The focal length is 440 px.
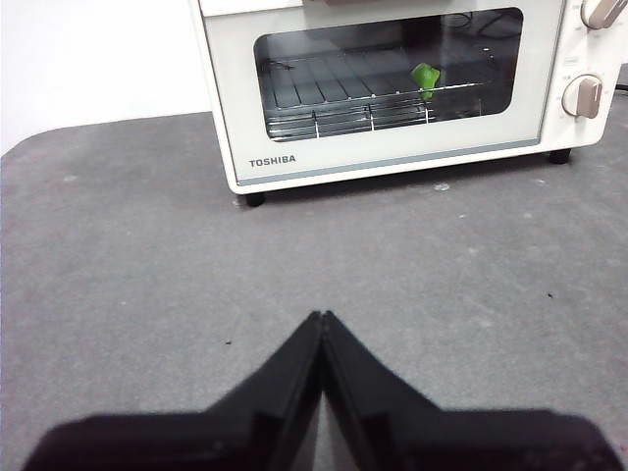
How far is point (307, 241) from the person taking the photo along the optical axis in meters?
0.385

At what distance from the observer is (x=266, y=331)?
301mm

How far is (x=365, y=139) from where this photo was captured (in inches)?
16.01

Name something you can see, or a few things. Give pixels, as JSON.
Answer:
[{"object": "oven", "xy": [392, 82]}]

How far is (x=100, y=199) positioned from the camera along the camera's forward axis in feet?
1.605

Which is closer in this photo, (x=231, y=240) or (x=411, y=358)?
(x=411, y=358)

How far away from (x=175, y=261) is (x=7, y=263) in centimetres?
15.6

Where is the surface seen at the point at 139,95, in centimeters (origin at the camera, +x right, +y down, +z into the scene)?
(-28.9, -22.4, 71.3)

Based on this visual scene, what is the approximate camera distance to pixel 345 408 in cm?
8.5

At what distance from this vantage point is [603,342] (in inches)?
10.56

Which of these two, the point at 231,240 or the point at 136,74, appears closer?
the point at 231,240

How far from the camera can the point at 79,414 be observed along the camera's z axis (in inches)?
10.18

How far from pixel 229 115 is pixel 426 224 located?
19.3cm

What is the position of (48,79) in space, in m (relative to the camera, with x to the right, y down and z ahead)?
(-0.414, -0.237, 0.679)

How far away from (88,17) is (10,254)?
0.410m

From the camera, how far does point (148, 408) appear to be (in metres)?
0.258

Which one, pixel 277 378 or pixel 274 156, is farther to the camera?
pixel 274 156

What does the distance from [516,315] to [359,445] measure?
0.251 metres
